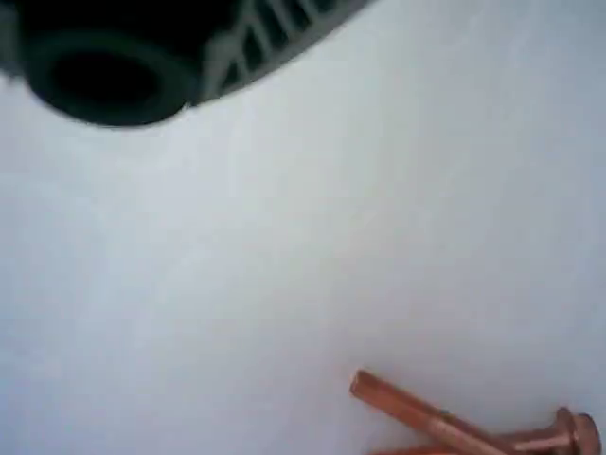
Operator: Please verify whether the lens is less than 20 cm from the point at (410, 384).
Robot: No.
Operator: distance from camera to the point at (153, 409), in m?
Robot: Close to 0.283 m.
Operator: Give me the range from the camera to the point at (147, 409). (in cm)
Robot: That's 28.3 cm.
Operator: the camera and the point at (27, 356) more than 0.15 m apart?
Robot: Yes.
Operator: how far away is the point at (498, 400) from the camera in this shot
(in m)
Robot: It's 0.298 m away.
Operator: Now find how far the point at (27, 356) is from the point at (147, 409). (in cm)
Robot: About 8.6 cm.
